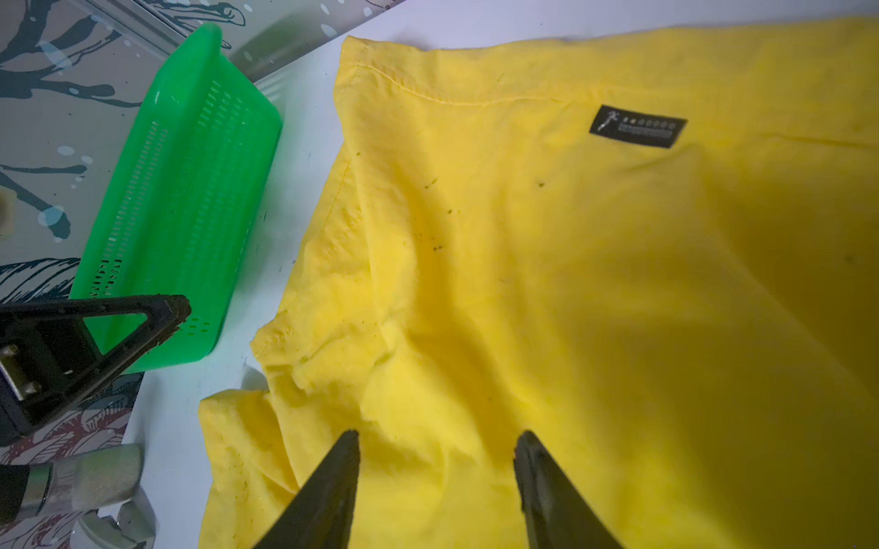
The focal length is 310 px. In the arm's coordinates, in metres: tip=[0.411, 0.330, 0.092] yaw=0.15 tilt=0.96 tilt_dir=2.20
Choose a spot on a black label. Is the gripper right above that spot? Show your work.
Black label: at (630, 126)
Where the gripper would land: (512, 425)
Error right in the image ~ 0.073 m
Error up in the image ~ 0.127 m
Image right, in the arm's axes = (cos(yaw), sin(yaw)) = (cos(0.15), sin(0.15)) = (0.989, 0.149)
Image up, in the arm's axes = (-sin(yaw), cos(yaw)) = (-0.149, 0.989)
Move = error right * image right + error up * image up = 0.073 * (0.989, 0.149) + 0.127 * (-0.149, 0.989) = (0.053, 0.136) m
Goal = tip + move = (0.411, 0.330) + (0.053, 0.136) = (0.464, 0.466) m
Length of the move = sqrt(0.053**2 + 0.136**2) = 0.146 m
Lined up (within 0.02 m)? 0.146 >= 0.02, so no
